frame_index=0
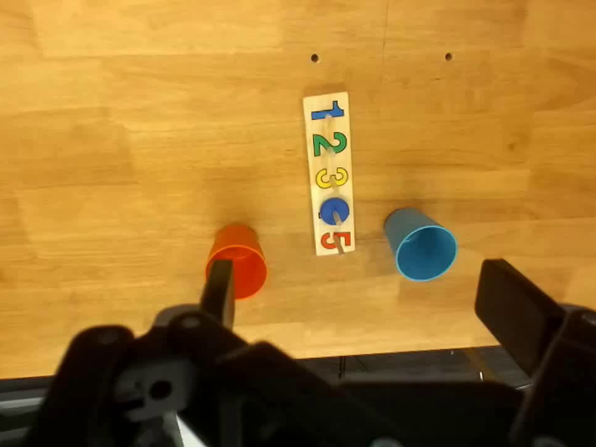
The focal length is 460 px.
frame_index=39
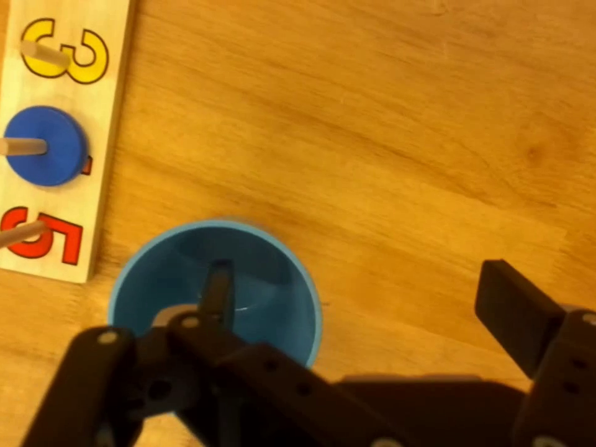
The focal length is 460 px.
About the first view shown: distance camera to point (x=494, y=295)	15.3 cm.
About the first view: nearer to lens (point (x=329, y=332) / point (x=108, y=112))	Point (x=108, y=112).
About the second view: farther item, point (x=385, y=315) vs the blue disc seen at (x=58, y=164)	Point (x=385, y=315).
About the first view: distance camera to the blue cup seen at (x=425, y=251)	61.8 cm.
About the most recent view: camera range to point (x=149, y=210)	24.5 cm.
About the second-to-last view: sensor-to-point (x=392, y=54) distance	54.2 cm.
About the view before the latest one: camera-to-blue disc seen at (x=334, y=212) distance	60.7 cm.
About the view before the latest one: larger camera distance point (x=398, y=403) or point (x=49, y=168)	Point (x=49, y=168).
